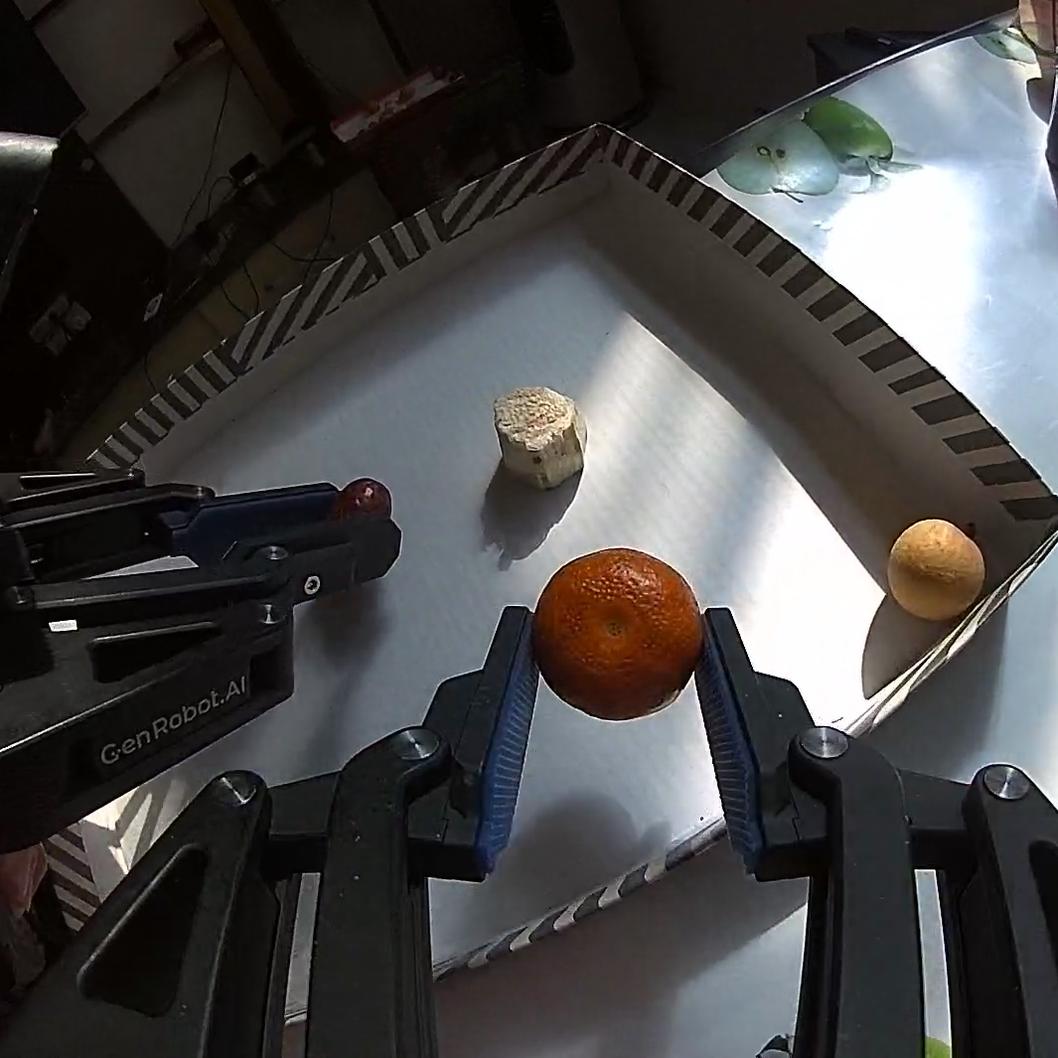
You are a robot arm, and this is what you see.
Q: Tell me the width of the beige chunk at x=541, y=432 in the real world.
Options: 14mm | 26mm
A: 26mm
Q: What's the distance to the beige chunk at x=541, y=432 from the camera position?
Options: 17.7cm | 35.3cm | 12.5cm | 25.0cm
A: 17.7cm
